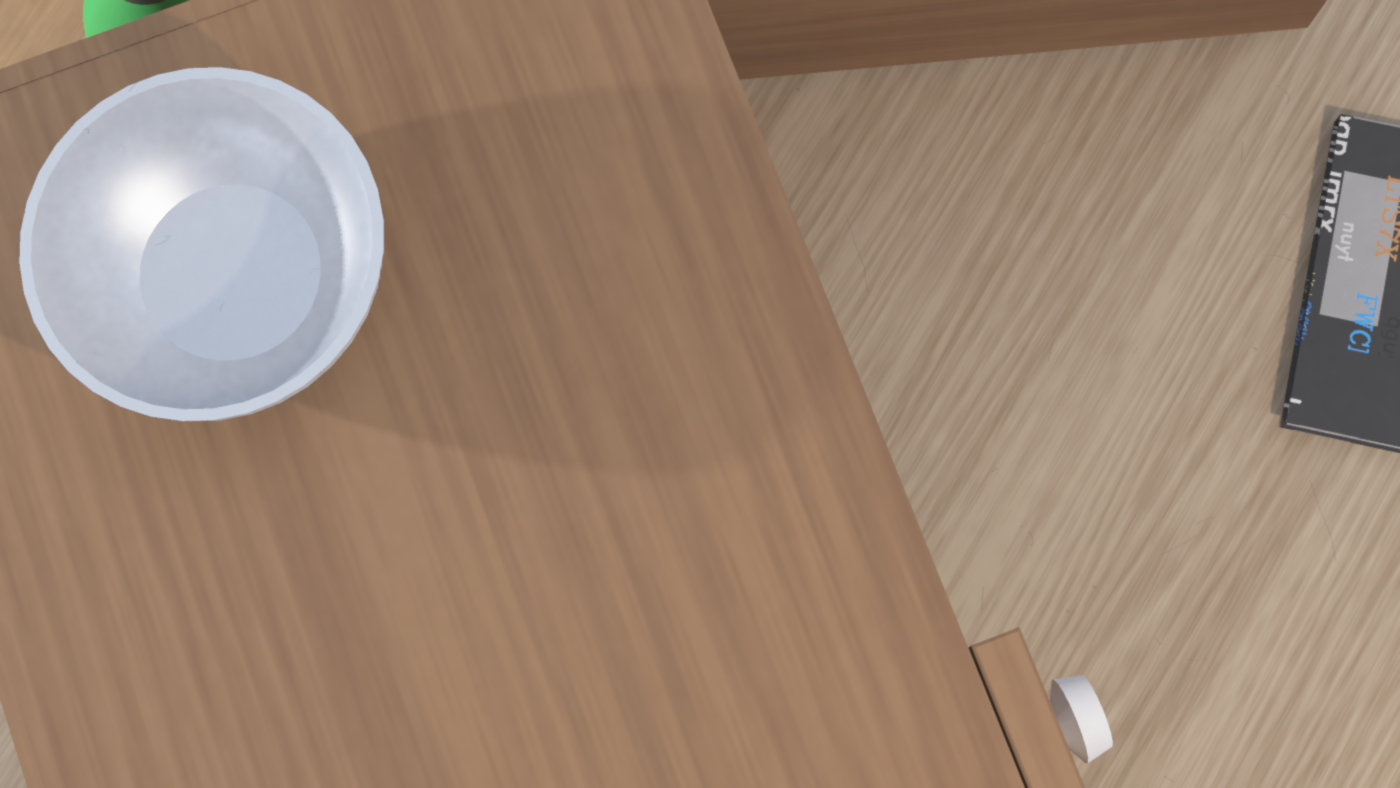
Prompt: Please estimate how far pixel (326, 210) lies from the bowl at (202, 244).
1) 3.6 centimeters
2) 10.1 centimeters
3) 6.1 centimeters
Response: 1

Prompt: Please estimate how far pixel (960, 611) lies from pixel (1078, 734).
1) 8.3 centimeters
2) 12.8 centimeters
Response: 2

Prompt: Please estimate how far pixel (1390, 340) lies from pixel (765, 580).
1) 47.8 centimeters
2) 32.4 centimeters
3) 70.5 centimeters
4) 22.0 centimeters
Response: 2

Prompt: Please estimate how far pixel (896, 73) lies from pixel (1064, 397).
1) 14.0 centimeters
2) 20.0 centimeters
Response: 1

